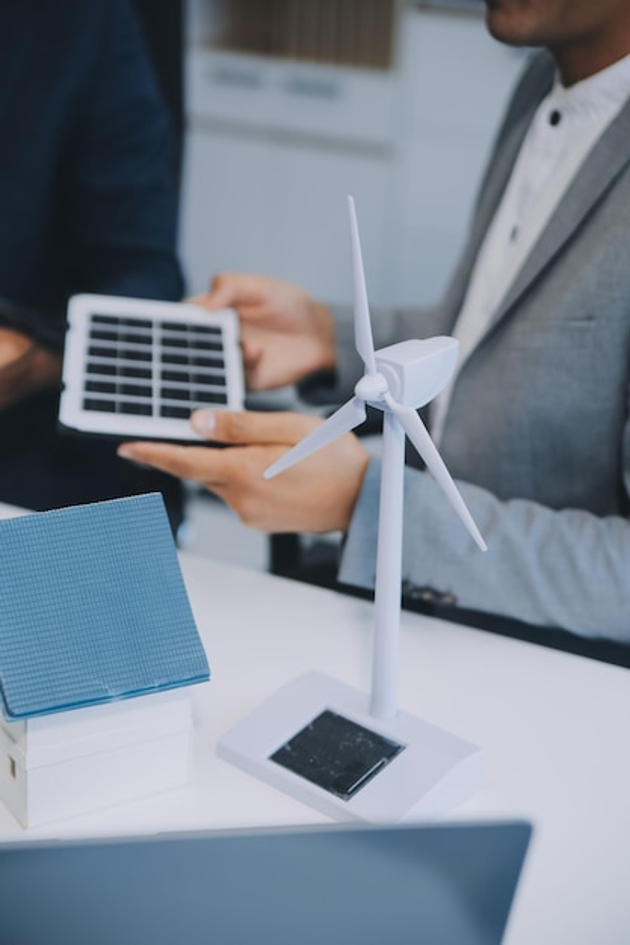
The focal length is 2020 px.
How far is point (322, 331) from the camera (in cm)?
163.5
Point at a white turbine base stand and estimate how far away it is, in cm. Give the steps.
Location: (392, 784)
Edge pixels: (234, 726), (479, 787)
Size in the image = sqrt((479 - 234)**2 + (787 - 726)**2) = 252 px
Physical size ~ 14.1 cm
Depth = focal length * physical size / size in the image = 2020 * 14.1 / 252 = 113.0 cm
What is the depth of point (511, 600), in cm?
128.7
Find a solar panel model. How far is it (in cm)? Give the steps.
Location: (147, 367)
Edge pixels: (64, 372), (240, 361)
Size in the image = sqrt((240 - 64)**2 + (372 - 361)**2) = 176 px
Physical size ~ 11.9 cm
Depth = focal length * physical size / size in the image = 2020 * 11.9 / 176 = 136.6 cm
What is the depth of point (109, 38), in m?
1.785
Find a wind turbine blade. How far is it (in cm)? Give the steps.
Location: (361, 298)
Edge pixels: (351, 197), (369, 373)
Size in the image = sqrt((369 - 351)**2 + (373 - 197)**2) = 177 px
Physical size ~ 9.6 cm
Depth = focal length * physical size / size in the image = 2020 * 9.6 / 177 = 109.6 cm
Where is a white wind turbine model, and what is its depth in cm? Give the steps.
Location: (327, 710)
Edge pixels: (349, 198), (349, 814)
Size in the image = 814 - 198 = 616 px
Physical size ~ 34.1 cm
Depth = focal length * physical size / size in the image = 2020 * 34.1 / 616 = 111.8 cm
